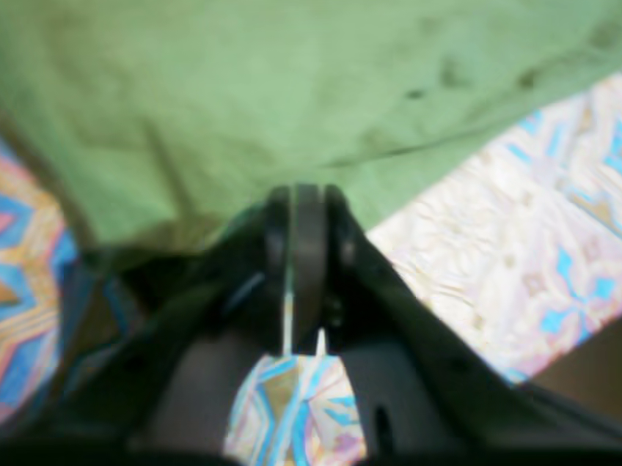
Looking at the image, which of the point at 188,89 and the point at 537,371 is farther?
the point at 537,371

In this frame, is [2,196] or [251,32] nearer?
[2,196]

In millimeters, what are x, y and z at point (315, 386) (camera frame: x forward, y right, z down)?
(160, 2, 62)

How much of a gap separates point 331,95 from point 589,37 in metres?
0.153

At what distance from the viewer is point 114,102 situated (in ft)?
0.422

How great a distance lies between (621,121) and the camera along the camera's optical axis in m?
0.224

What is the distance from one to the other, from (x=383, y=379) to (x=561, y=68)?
20.2cm

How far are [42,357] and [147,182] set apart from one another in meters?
0.065

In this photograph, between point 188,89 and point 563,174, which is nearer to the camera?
point 188,89

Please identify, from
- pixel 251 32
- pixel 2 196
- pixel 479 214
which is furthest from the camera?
pixel 479 214

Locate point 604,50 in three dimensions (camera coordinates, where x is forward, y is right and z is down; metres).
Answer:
(0.212, 0.156, -0.097)

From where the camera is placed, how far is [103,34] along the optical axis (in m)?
0.126

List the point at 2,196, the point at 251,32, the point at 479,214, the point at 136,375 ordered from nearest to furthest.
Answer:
1. the point at 136,375
2. the point at 2,196
3. the point at 251,32
4. the point at 479,214

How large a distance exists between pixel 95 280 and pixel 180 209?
0.035m

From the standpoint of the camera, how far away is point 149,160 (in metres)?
0.134

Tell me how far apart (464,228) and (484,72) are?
0.072 metres

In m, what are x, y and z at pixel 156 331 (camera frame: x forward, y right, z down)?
(0.068, -0.026, 0.017)

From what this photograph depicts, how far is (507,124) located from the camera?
0.192 metres

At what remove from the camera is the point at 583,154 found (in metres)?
0.214

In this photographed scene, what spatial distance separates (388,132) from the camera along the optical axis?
6.54 inches

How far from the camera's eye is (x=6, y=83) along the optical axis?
0.382 ft

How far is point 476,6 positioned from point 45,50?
0.171 meters

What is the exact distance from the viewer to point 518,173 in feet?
0.646
